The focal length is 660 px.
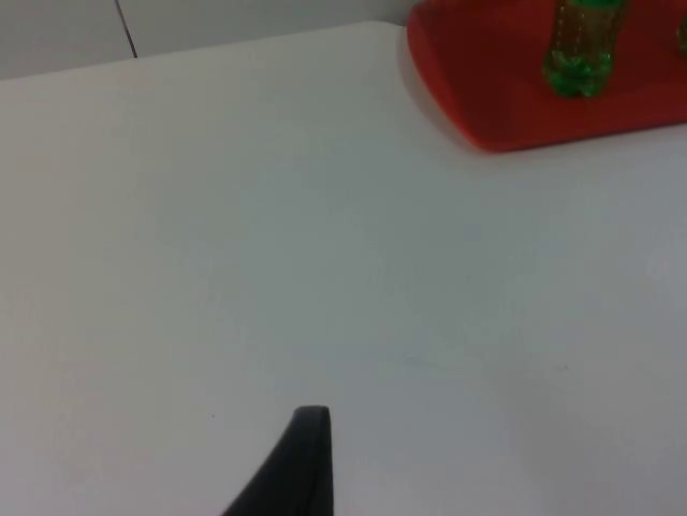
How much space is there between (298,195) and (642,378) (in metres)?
0.308

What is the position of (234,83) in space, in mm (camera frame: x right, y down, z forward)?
(-118, -195, 691)

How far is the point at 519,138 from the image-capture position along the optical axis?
0.601 metres

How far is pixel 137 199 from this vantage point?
1.914 feet

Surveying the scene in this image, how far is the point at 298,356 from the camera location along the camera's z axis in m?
0.472

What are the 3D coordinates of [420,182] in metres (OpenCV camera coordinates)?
(0.064, -0.078, 0.583)

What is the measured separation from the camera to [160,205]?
577mm

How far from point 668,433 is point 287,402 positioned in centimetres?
24.7

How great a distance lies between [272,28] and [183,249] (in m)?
0.317

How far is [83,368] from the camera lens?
0.473 m

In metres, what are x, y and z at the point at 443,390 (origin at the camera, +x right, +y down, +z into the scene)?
(0.065, 0.082, 0.450)

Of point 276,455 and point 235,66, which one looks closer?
point 276,455

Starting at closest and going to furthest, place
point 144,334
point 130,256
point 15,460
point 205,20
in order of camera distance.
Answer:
point 15,460 < point 144,334 < point 130,256 < point 205,20

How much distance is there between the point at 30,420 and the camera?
1.471ft

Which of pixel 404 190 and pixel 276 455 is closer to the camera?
pixel 276 455

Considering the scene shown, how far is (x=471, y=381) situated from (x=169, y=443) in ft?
0.678

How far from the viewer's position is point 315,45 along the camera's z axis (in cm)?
73.0

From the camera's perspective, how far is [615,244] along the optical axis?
0.528 metres

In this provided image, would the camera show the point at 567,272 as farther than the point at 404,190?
No

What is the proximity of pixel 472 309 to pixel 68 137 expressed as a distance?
1.398 feet

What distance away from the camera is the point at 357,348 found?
1.554 feet

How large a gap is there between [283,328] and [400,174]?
0.623 ft

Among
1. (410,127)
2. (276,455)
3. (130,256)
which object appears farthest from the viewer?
(410,127)
